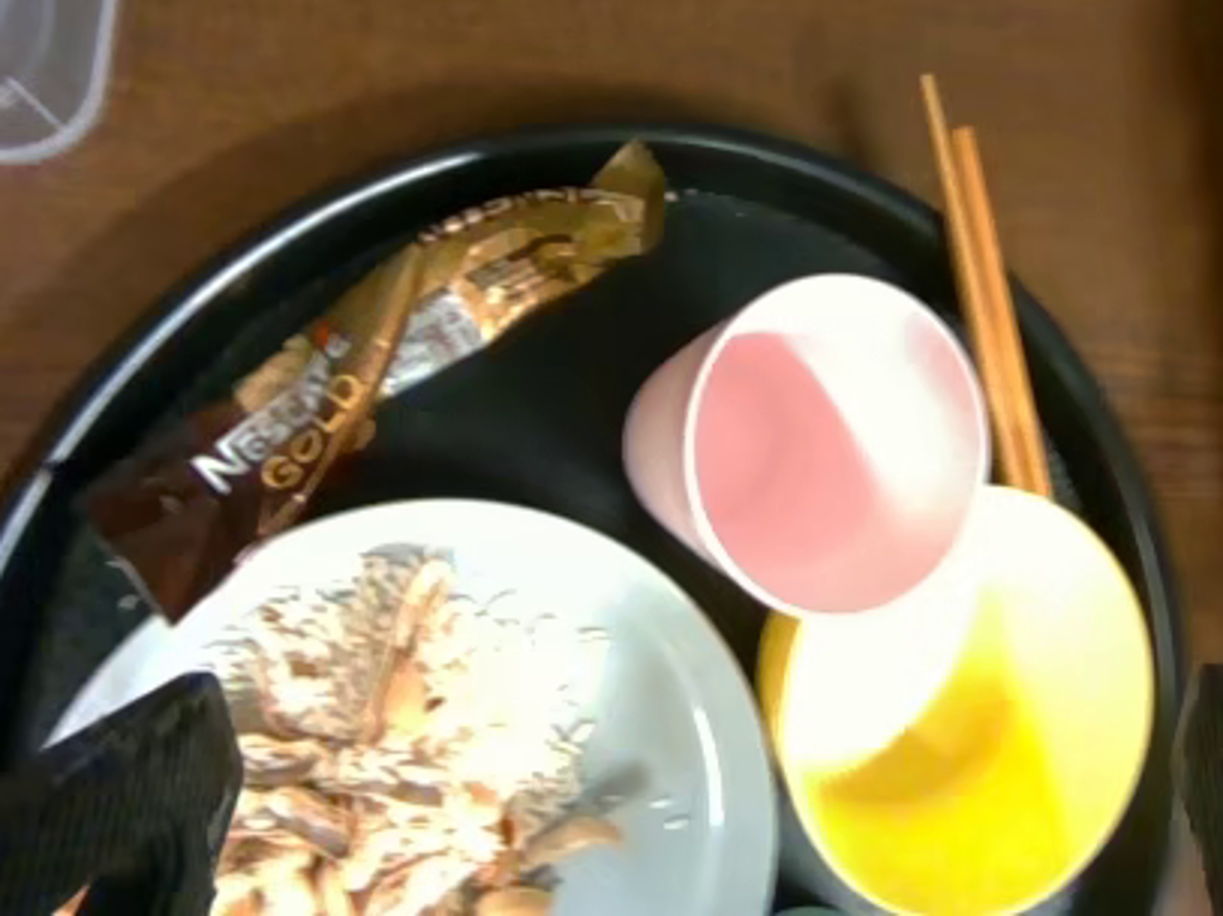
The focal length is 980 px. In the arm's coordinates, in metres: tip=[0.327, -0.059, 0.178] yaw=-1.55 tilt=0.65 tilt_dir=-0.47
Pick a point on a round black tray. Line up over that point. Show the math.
Round black tray: pixel (503, 430)
Going straight down, the gripper lands at: (486, 565)
Offset right in the image: about 0.005 m
Offset up in the image: about 0.037 m
Image right, in the arm's axes = (cos(yaw), sin(yaw)) = (cos(-1.55), sin(-1.55)) = (0.021, -1.000)
Image up, in the arm's axes = (-sin(yaw), cos(yaw)) = (1.000, 0.021)
Move = offset right * image right + offset up * image up = 0.005 * (0.021, -1.000) + 0.037 * (1.000, 0.021) = (0.037, -0.004) m
New position = tip + move = (0.327, -0.059) + (0.037, -0.004) = (0.364, -0.063) m
Distance to move = sqrt(0.037^2 + (-0.004)^2) = 0.037 m
Lined up before the move (within 0.02 m)? 0.037 >= 0.02, so no
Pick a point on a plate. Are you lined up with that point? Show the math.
Plate: pixel (674, 776)
Going straight down, the gripper lands at: (486, 565)
Offset right in the image: about 0.056 m
Offset up in the image: about -0.062 m
Image right, in the arm's axes = (cos(yaw), sin(yaw)) = (cos(-1.55), sin(-1.55)) = (0.021, -1.000)
Image up, in the arm's axes = (-sin(yaw), cos(yaw)) = (1.000, 0.021)
Move = offset right * image right + offset up * image up = 0.056 * (0.021, -1.000) + (-0.062) * (1.000, 0.021) = (-0.061, -0.057) m
New position = tip + move = (0.327, -0.059) + (-0.061, -0.057) = (0.266, -0.116) m
Distance to move = sqrt((-0.061)^2 + (-0.057)^2) = 0.083 m
Lined up (within 0.02 m)? 0.083 >= 0.02, so no
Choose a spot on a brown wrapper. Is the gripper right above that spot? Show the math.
Brown wrapper: pixel (220, 479)
Going straight down, the gripper lands at: (486, 565)
Offset right in the image: about -0.064 m
Offset up in the image: about 0.022 m
Image right, in the arm's axes = (cos(yaw), sin(yaw)) = (cos(-1.55), sin(-1.55)) = (0.021, -1.000)
Image up, in the arm's axes = (-sin(yaw), cos(yaw)) = (1.000, 0.021)
Move = offset right * image right + offset up * image up = -0.064 * (0.021, -1.000) + 0.022 * (1.000, 0.021) = (0.021, 0.064) m
New position = tip + move = (0.327, -0.059) + (0.021, 0.064) = (0.348, 0.005) m
Distance to move = sqrt(0.021^2 + 0.064^2) = 0.067 m
Lined up (within 0.02 m)? 0.067 >= 0.02, so no
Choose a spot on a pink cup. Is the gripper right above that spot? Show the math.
Pink cup: pixel (809, 448)
Going straight down, the gripper lands at: (486, 565)
Offset right in the image: about 0.090 m
Offset up in the image: about 0.032 m
Image right, in the arm's axes = (cos(yaw), sin(yaw)) = (cos(-1.55), sin(-1.55)) = (0.021, -1.000)
Image up, in the arm's axes = (-sin(yaw), cos(yaw)) = (1.000, 0.021)
Move = offset right * image right + offset up * image up = 0.090 * (0.021, -1.000) + 0.032 * (1.000, 0.021) = (0.034, -0.089) m
New position = tip + move = (0.327, -0.059) + (0.034, -0.089) = (0.361, -0.148) m
Distance to move = sqrt(0.034^2 + (-0.089)^2) = 0.095 m
Lined up (within 0.02 m)? 0.095 >= 0.02, so no
